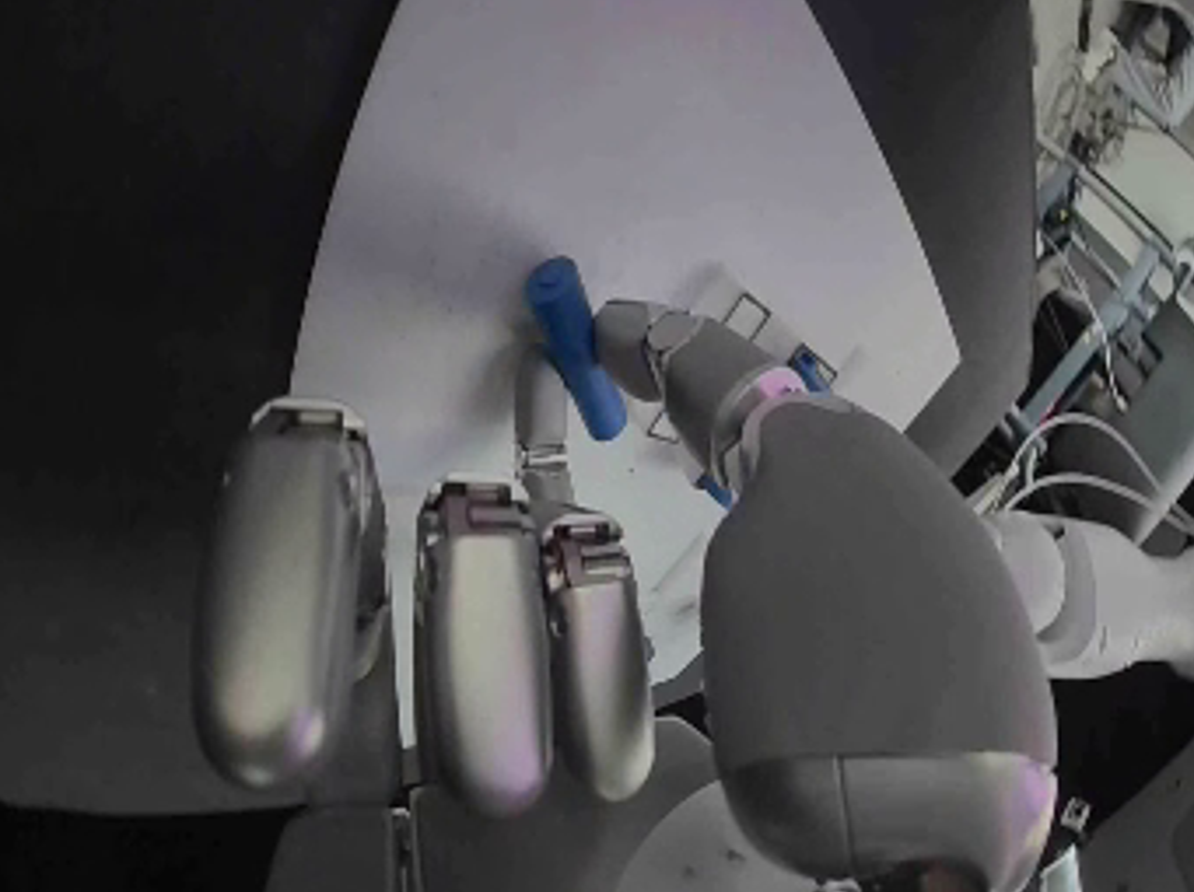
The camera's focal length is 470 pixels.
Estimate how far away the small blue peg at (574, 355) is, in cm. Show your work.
Real size ≈ 5.2 cm
Edges: (543, 264), (604, 439)
Apparent size = √((604 - 543)² + (439 - 264)²) = 185 px
Depth = focal length × real size / apparent size = 470 × 5.2 / 185 = 13.2 cm
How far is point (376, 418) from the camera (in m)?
0.125
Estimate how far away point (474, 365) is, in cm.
13.2
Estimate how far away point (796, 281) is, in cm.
17.6
